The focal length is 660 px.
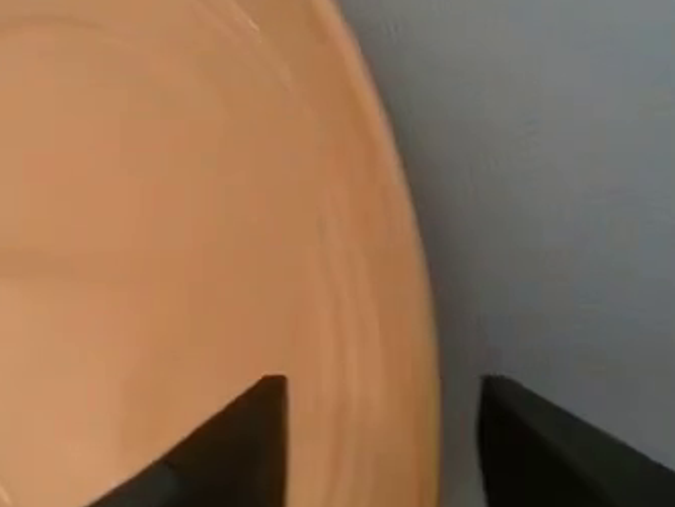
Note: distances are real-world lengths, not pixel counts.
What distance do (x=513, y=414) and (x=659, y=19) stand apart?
66mm

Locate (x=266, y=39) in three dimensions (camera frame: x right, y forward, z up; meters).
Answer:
(-0.015, 0.136, 0.043)

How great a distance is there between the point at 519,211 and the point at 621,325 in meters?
0.03

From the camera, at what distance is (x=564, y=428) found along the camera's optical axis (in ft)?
0.27

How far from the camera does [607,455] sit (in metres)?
0.07

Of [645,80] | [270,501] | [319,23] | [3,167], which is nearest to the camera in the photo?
[270,501]

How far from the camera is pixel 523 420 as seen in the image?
0.279 feet

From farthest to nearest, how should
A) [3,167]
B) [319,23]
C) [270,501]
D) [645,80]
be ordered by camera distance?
[3,167] > [319,23] > [645,80] > [270,501]

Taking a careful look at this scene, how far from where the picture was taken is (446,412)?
12.3 cm

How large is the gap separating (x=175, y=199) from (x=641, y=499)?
0.11 m

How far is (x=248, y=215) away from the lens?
0.454 ft

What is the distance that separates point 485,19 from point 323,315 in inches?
2.42

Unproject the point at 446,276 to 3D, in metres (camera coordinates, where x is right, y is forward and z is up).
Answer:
(0.020, 0.123, -0.004)

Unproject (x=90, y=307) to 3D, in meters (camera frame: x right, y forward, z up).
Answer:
(-0.060, 0.158, -0.013)

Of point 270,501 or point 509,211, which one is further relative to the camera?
point 509,211

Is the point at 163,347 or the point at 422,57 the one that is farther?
the point at 163,347

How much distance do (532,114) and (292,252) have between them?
0.05 meters

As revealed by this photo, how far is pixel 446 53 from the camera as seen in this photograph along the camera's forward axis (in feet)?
0.40

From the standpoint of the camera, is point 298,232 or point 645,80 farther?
point 298,232

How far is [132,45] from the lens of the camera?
0.15 metres

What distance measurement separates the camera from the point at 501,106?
0.386 feet

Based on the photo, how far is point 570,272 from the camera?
113 millimetres

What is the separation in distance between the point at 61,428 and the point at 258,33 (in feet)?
0.35
